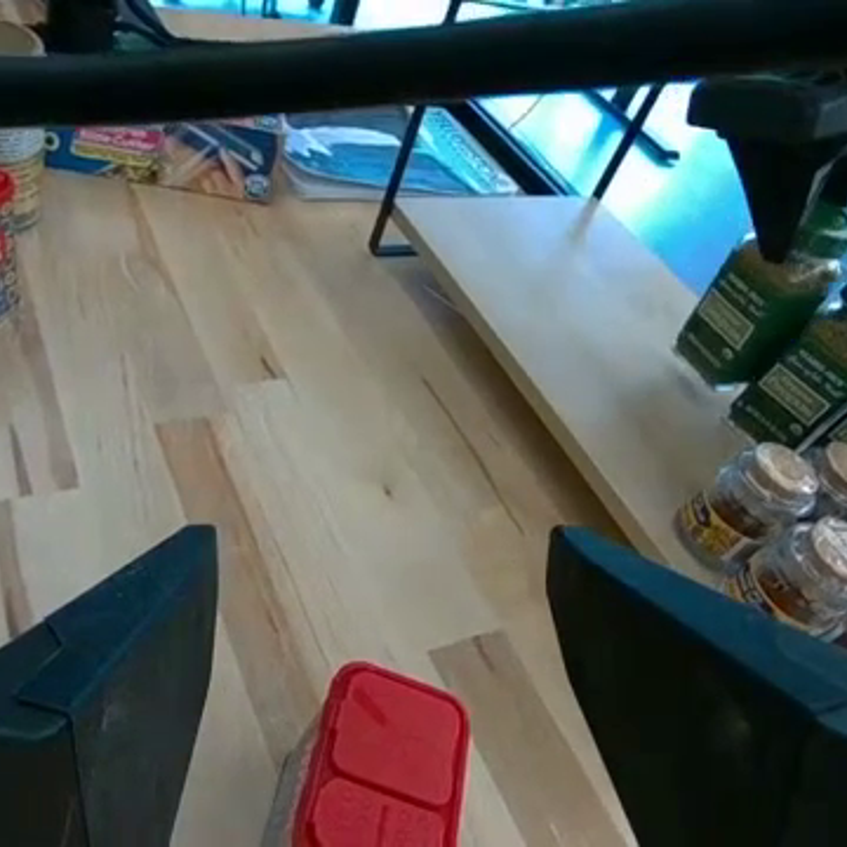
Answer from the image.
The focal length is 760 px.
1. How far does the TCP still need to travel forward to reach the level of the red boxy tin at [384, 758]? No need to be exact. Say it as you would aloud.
Three inches.
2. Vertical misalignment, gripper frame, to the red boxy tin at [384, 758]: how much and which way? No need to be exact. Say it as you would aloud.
Five inches down.
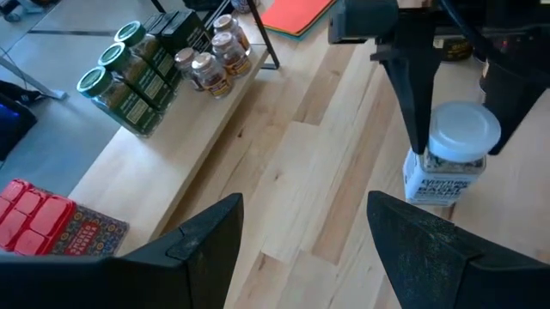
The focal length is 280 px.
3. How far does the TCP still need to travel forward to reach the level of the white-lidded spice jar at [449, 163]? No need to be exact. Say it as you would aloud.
Three inches.
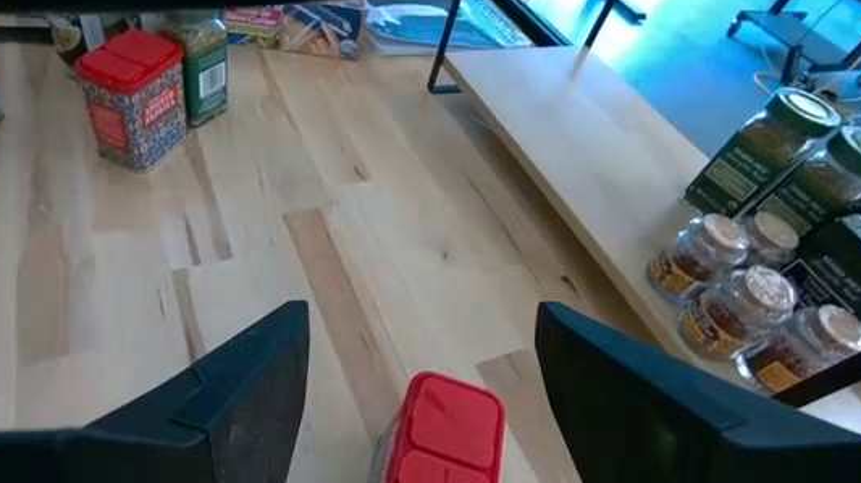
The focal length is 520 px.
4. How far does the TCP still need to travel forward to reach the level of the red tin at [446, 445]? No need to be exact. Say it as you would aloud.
Three inches.
